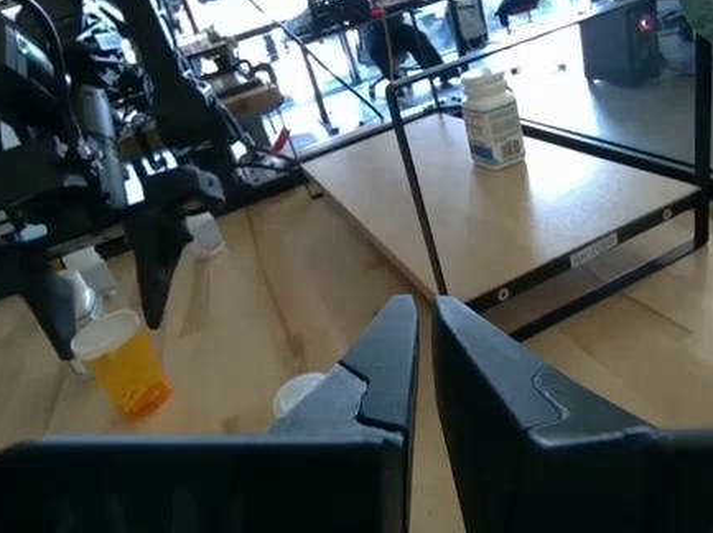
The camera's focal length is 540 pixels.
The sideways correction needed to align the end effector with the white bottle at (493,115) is 0.077 m to the right.
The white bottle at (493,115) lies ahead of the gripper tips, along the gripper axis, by 0.354 m.
